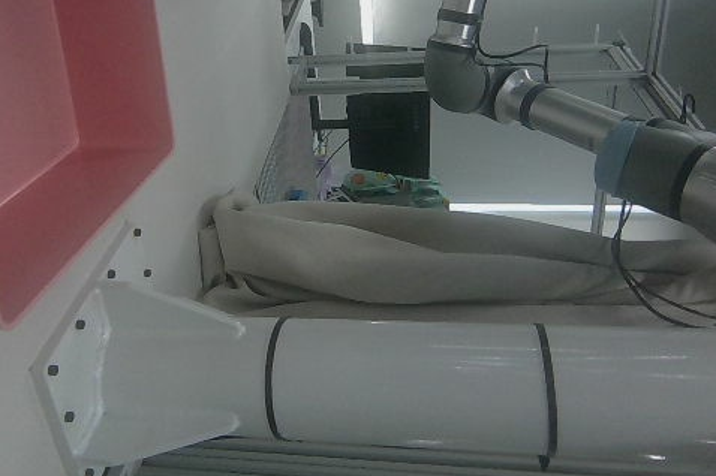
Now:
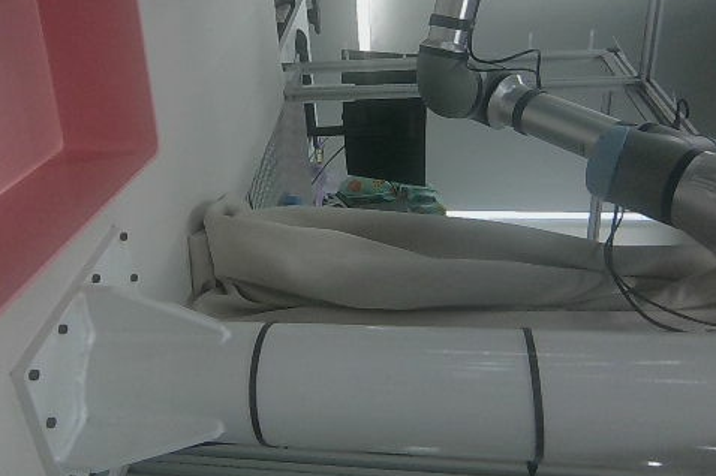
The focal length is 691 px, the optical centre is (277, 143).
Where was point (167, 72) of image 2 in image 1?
[177, 68]
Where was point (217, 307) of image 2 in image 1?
[228, 301]
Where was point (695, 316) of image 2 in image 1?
[704, 311]
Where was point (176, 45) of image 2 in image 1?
[186, 41]
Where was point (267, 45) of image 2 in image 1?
[274, 40]
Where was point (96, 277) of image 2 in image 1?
[111, 273]
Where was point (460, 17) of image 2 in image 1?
[468, 11]
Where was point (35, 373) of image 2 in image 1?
[53, 368]
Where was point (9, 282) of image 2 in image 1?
[34, 280]
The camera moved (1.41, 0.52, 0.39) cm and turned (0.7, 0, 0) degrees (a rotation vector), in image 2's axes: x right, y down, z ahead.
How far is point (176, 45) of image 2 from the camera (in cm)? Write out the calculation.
In image 1: (186, 41)
Lens distortion: small
Corrected for the turn = (186, 41) rotated by (-0.7, 0, 0) degrees = (186, 50)
Parallax in x = 186 - 176 = 10 px
Pixels from centre = 186 - 277 = -91 px
Depth = (focal length * move right - pixels from centre * move ahead) / parallax = (691 * 1.41 - (-91) * 0.39) / 10 = (974.31 - (-35.49)) / 10 = 1009.8 / 10 = 101.0 cm
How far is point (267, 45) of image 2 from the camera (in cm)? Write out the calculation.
In image 1: (274, 40)
Lens distortion: small
Corrected for the turn = (274, 40) rotated by (-0.7, 0, 0) degrees = (274, 49)
Parallax in x = 274 - 267 = 7 px, too small to triangulate
Estimated depth ~ 166.1 cm
